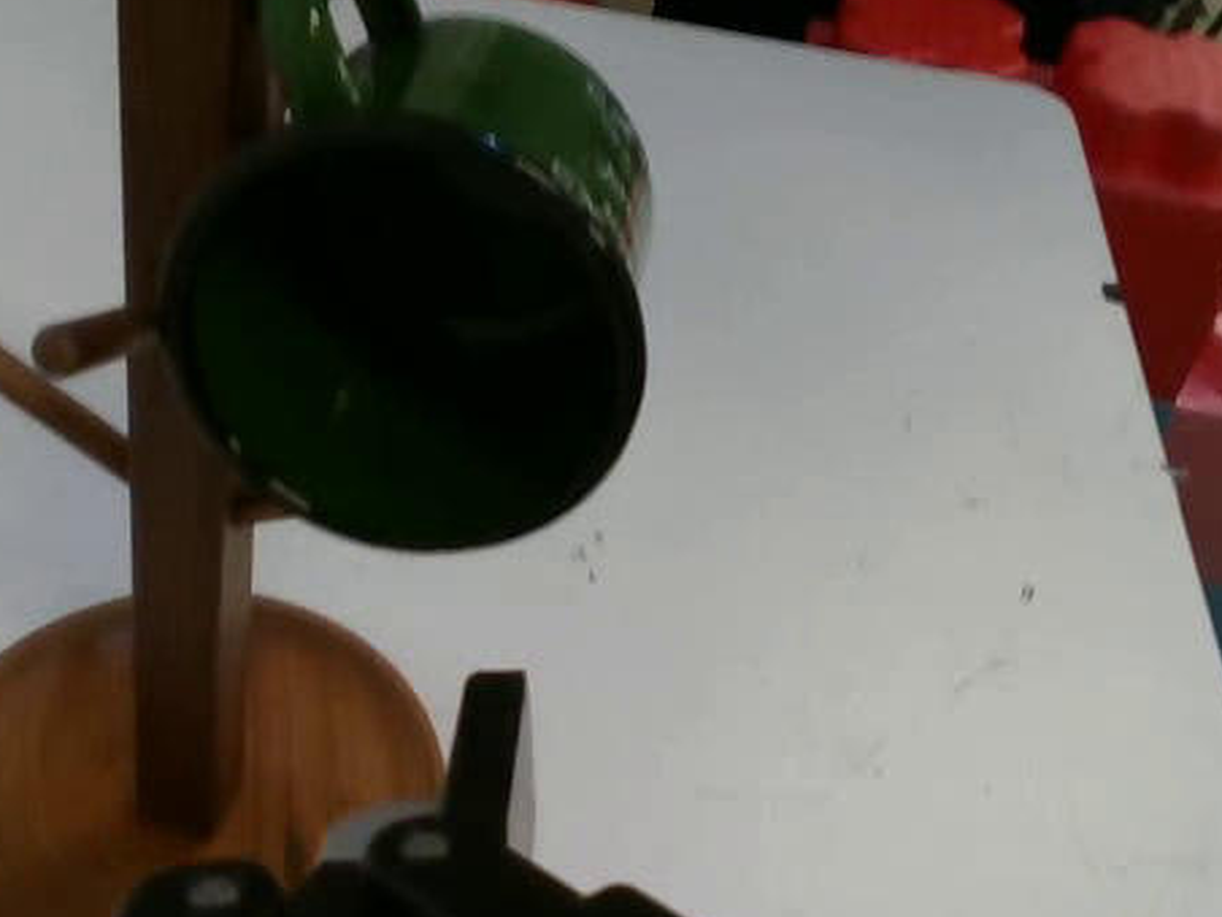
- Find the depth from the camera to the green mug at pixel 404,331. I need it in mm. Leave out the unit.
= 371
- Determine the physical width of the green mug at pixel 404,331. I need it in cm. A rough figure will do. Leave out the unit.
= 8
